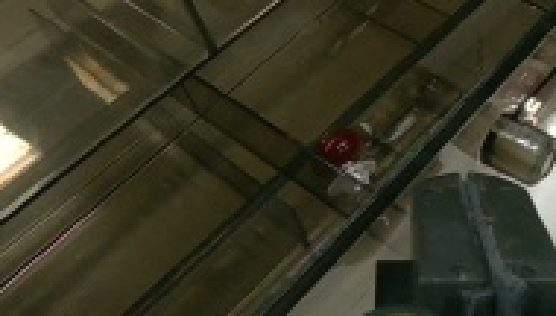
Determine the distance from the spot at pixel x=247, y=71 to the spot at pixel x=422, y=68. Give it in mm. 62 mm
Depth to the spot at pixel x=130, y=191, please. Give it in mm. 192 mm
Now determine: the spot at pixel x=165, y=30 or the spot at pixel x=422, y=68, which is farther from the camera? The spot at pixel x=422, y=68
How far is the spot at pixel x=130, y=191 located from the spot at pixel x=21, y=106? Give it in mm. 96 mm
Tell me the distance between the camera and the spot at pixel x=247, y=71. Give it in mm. 205 mm
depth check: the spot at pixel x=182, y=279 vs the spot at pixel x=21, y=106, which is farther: The spot at pixel x=182, y=279
